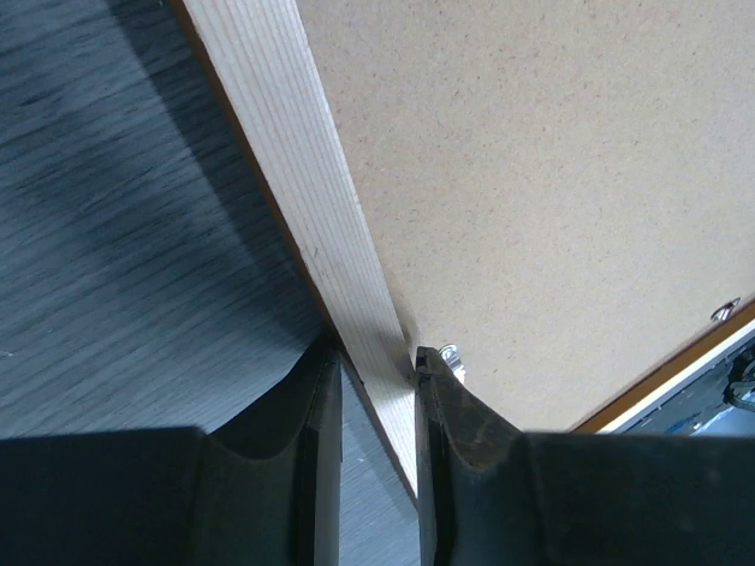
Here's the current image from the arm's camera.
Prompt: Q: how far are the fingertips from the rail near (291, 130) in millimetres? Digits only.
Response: 73

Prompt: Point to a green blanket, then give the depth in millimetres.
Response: Not in the image.

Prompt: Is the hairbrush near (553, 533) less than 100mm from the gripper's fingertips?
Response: Not in frame.

